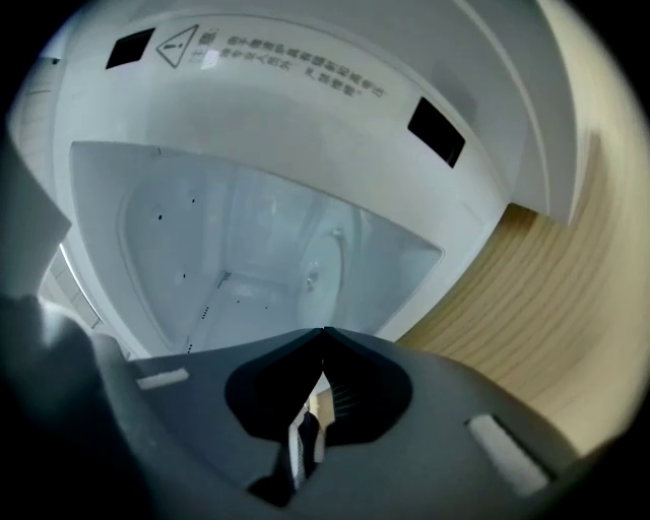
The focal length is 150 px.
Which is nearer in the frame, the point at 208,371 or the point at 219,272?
the point at 208,371

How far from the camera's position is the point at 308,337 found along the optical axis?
0.089 meters

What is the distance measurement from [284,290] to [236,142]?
0.362m

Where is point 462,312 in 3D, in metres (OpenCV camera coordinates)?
(0.088, 0.035, 0.074)

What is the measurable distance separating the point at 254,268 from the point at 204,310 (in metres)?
0.138

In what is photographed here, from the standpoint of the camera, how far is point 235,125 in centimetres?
2.4

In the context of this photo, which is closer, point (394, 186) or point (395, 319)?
point (394, 186)

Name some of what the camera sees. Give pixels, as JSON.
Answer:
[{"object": "plate", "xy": [328, 266]}]

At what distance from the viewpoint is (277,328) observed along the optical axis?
0.961 ft

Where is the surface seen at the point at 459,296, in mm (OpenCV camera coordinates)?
(88, 25, 79)

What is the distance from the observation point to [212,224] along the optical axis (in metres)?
0.230

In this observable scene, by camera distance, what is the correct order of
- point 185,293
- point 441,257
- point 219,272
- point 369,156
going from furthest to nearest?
point 219,272 → point 185,293 → point 441,257 → point 369,156

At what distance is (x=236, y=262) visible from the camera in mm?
318

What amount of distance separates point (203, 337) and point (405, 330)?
11.71 inches

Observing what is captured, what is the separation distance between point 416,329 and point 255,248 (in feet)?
1.012

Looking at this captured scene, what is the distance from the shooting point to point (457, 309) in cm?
7.8

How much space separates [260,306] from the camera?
0.325 meters

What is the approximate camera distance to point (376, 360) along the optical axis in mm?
63
